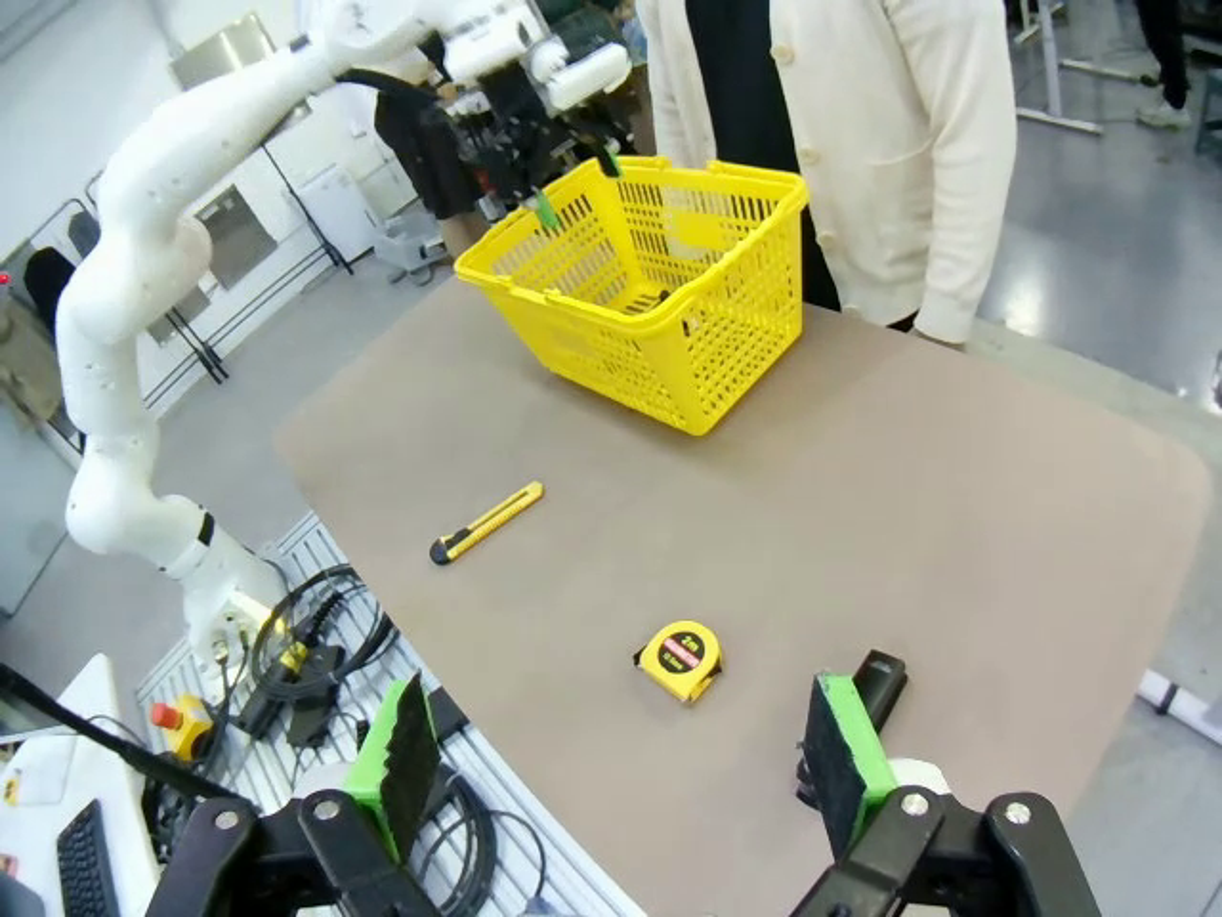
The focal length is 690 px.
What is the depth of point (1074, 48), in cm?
285.5
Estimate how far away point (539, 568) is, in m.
0.679
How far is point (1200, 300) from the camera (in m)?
1.578
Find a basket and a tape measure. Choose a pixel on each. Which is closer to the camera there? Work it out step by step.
Basket: pixel (676, 247), depth ≈ 82.9 cm
Tape measure: pixel (680, 658), depth ≈ 53.4 cm
Depths: 53.4 < 82.9
Closer to the camera: tape measure
